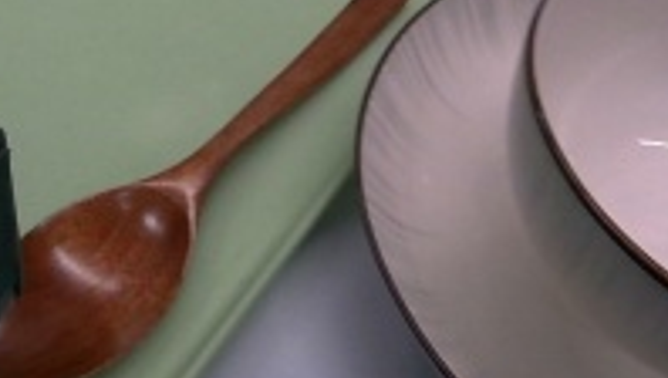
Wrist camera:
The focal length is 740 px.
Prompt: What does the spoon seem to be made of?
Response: The spoon seems to be made of wood.

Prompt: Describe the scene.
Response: A reddish-brown spoon lies on a pale green surface. To the right are two pale dishes with dark rims, one resting on the other. A dark object, perhaps part of the gripper, shows at the left edge.

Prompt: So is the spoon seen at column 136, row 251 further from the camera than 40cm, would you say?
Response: nope

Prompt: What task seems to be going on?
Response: Handling tableware, perhaps picking up a spoon

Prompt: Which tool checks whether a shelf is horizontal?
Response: A spirit level

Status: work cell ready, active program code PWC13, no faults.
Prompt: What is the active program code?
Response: PWC13

